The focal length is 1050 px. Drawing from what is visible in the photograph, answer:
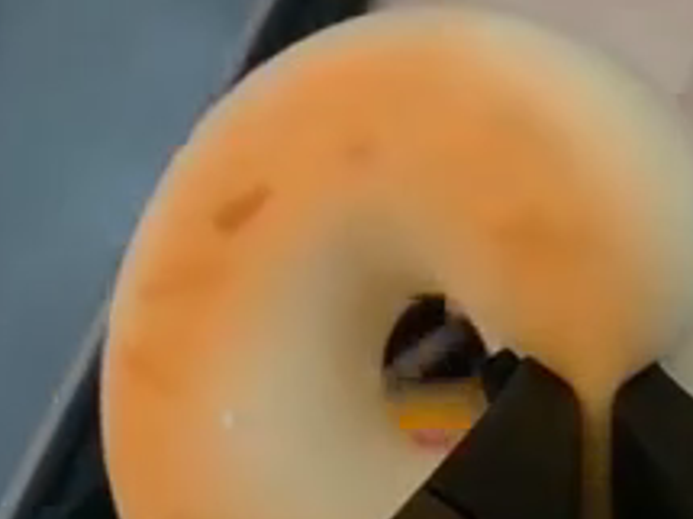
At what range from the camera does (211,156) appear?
131mm

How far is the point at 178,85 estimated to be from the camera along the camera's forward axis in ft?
4.884

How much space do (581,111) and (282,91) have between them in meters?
0.038

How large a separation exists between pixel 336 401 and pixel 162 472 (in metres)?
0.022

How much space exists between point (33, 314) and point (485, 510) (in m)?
1.429

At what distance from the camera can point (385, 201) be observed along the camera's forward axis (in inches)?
4.69

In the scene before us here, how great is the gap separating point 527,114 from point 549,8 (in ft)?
0.669

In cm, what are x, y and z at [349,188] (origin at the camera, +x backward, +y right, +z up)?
(-12.1, 0.1, 0.8)

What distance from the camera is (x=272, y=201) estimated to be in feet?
0.414

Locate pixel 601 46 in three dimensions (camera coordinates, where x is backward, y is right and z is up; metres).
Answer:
(-0.290, 0.073, 0.061)

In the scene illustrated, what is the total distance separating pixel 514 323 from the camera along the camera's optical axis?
0.351ft

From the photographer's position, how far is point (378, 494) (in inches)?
4.91

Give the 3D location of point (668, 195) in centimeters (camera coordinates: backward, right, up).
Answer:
(-10.4, 3.3, 0.7)

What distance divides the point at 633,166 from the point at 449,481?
0.044 m

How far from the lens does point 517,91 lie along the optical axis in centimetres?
11.0

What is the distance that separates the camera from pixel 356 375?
0.425 ft

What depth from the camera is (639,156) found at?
105 mm

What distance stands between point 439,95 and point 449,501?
0.181ft
